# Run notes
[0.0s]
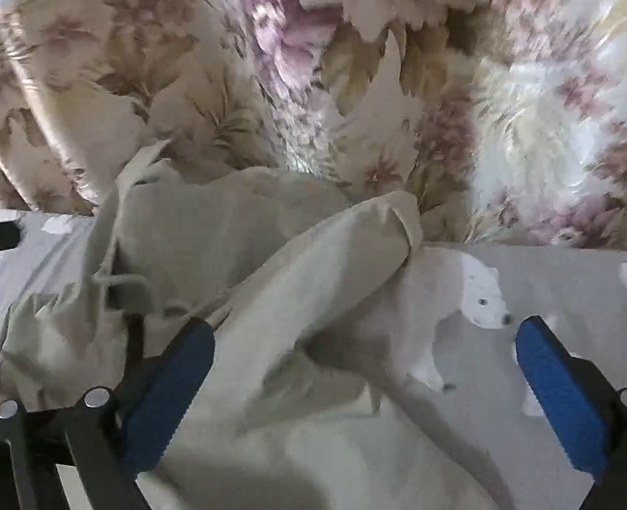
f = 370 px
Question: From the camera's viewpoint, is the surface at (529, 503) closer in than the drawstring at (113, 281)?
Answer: yes

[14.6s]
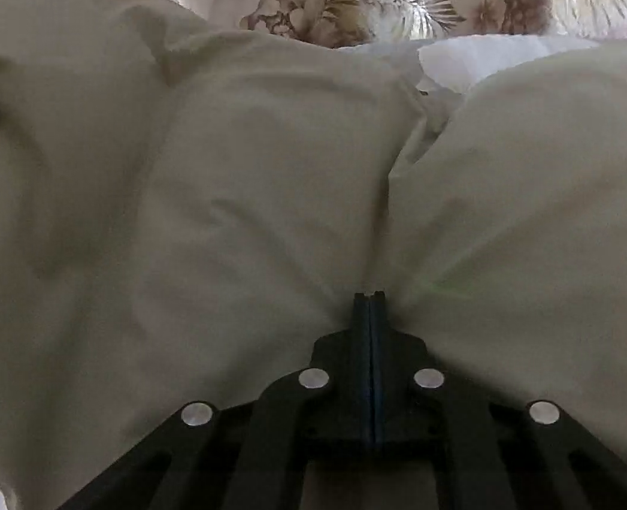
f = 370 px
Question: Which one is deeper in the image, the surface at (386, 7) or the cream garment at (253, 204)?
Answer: the surface at (386, 7)

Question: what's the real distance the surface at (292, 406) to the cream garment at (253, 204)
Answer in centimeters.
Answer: 6.7 centimeters

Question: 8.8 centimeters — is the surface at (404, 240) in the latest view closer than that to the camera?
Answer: no

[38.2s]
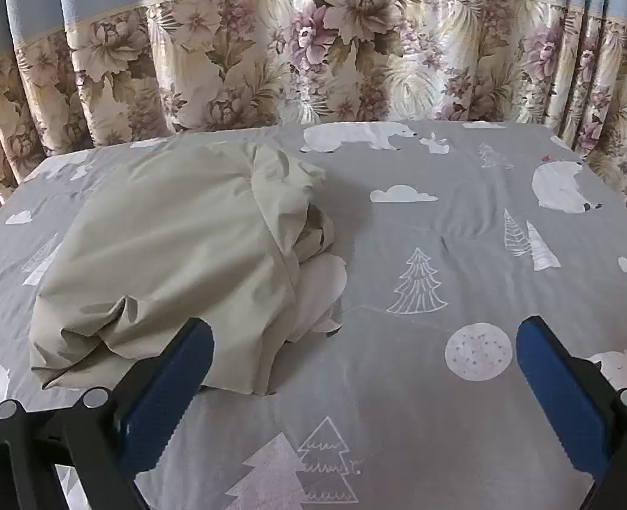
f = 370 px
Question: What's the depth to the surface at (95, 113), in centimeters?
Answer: 58.7 centimeters

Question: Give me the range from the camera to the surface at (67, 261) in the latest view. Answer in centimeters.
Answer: 25.3 centimeters

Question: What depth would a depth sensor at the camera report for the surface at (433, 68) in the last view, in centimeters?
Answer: 58.6 centimeters

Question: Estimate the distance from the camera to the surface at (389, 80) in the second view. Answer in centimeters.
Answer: 14.3 centimeters

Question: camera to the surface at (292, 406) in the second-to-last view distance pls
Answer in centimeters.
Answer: 7.4 centimeters

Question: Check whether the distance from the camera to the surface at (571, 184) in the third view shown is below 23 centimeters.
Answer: no

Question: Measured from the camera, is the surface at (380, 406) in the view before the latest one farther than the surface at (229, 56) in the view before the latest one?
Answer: no

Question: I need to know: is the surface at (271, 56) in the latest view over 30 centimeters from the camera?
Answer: yes

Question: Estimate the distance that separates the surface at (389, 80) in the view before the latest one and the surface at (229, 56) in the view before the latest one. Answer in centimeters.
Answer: 6.9 centimeters

